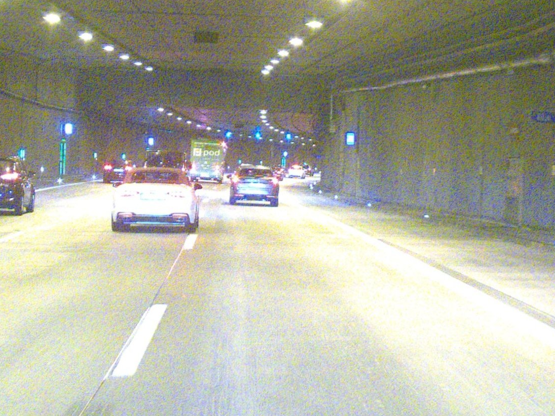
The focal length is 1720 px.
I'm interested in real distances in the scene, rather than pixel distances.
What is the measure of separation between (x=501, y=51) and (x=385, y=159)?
39.1 m

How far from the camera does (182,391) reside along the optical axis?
11.8 metres

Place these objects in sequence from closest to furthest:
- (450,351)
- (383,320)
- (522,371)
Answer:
(522,371), (450,351), (383,320)

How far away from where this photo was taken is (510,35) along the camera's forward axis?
42.2m

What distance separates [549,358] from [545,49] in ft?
76.1

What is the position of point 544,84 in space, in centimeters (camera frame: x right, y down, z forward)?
(595, -274, 3827)

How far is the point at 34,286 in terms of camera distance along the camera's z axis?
2144 centimetres

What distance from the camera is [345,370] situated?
12.9 m

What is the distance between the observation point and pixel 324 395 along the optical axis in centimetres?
1161

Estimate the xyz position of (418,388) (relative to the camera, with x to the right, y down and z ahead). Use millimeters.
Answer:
(976, 1238, 11931)

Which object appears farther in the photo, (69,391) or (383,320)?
(383,320)

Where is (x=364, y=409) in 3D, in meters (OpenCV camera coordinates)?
(0.55, 1.27, 10.92)

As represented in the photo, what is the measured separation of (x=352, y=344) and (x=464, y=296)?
590cm

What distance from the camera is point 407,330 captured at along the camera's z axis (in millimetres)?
16179

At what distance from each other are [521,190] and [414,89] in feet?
86.1

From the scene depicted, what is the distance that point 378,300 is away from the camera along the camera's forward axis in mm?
19820

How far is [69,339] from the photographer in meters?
15.1

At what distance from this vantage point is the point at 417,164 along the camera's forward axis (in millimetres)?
65215

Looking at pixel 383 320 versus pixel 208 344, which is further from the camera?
pixel 383 320

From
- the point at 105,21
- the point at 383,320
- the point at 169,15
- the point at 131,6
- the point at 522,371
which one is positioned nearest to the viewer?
the point at 522,371

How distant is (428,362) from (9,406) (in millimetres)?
3804

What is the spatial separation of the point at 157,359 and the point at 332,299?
624 cm
